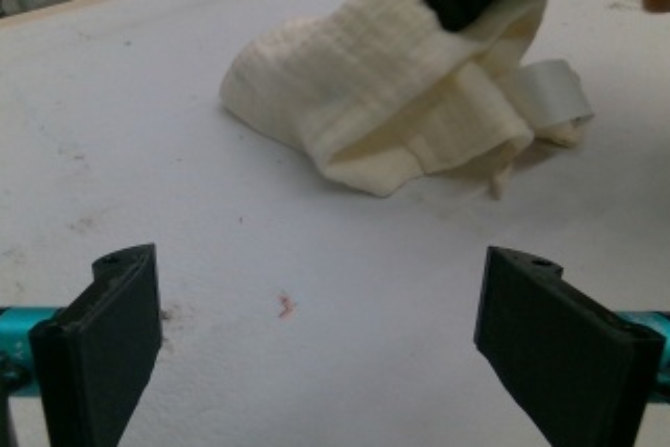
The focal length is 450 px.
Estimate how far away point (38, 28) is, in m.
0.37
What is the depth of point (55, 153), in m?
0.26
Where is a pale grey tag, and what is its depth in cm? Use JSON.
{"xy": [552, 88], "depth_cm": 23.5}
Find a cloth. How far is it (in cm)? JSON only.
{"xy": [387, 95], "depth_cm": 21.5}
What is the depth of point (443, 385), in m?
0.16
